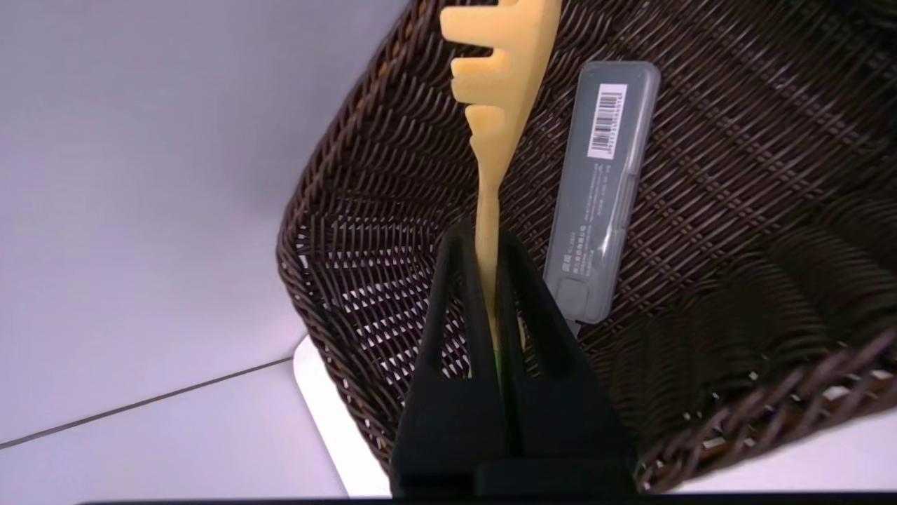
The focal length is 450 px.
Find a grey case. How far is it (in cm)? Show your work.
Location: (603, 189)
Endpoints: (559, 187), (634, 201)
Span in the image = sqrt((634 - 559)^2 + (201 - 187)^2) = 76 px
Real span: about 3.6 cm
Distance from the camera = focal length * real span / span in the image = 450 * 3.6 / 76 = 21.3 cm
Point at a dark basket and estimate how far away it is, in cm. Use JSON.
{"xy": [350, 175], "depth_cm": 23.8}
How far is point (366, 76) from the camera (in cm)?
20.0
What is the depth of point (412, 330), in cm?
27.7
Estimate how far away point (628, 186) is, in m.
0.216
